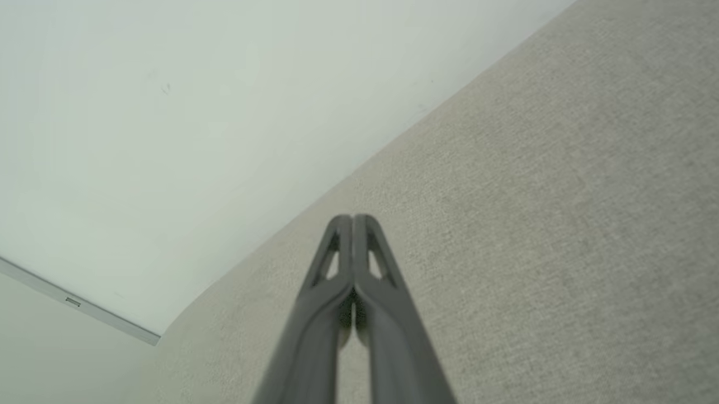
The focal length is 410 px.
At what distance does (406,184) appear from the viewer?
14.88 inches

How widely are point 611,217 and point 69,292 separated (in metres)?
1.213

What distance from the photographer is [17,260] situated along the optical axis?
940 millimetres

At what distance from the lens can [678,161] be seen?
196 mm

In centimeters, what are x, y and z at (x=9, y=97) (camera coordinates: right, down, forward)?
(-60.7, -18.2, 66.7)

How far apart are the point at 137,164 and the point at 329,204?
0.451 meters

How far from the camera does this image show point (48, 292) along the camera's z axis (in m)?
0.985

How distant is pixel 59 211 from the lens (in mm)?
826

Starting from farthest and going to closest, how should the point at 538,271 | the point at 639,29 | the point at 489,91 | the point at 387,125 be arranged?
the point at 387,125 > the point at 489,91 > the point at 639,29 > the point at 538,271

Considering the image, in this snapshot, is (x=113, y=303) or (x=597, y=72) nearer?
(x=597, y=72)

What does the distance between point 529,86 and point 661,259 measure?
0.194 metres

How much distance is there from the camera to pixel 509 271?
0.747ft

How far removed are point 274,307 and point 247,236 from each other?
436mm

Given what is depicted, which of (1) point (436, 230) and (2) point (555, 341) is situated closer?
(2) point (555, 341)

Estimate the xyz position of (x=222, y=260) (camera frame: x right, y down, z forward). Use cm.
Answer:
(-30.0, 12.7, 87.5)

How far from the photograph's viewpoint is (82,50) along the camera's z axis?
23.98 inches

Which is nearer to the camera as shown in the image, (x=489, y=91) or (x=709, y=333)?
(x=709, y=333)

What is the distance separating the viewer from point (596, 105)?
0.845ft

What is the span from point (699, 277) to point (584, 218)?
0.059m

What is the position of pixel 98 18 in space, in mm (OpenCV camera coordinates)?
(-386, -272, 579)

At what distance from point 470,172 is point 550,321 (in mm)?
142

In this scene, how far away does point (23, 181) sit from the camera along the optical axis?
0.782 m

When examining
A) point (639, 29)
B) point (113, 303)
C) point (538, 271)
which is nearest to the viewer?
point (538, 271)
